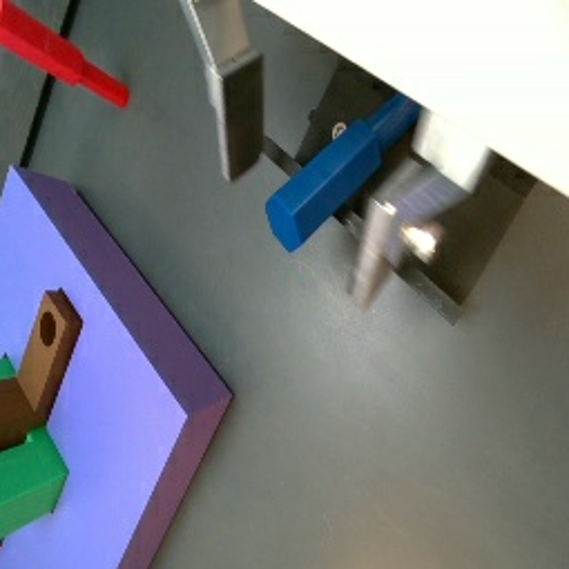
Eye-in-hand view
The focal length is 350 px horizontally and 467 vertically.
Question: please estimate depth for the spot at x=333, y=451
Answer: about 22.2 cm

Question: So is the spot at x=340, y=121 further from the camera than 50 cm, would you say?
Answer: no

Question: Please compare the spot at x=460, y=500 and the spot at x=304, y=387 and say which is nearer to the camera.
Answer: the spot at x=460, y=500

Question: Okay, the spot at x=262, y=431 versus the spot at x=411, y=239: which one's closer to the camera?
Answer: the spot at x=411, y=239

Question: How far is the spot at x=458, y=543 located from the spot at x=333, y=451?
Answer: about 7.6 cm

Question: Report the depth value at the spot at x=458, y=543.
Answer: about 19.2 cm

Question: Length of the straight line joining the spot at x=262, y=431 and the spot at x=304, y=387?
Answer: about 4.1 cm

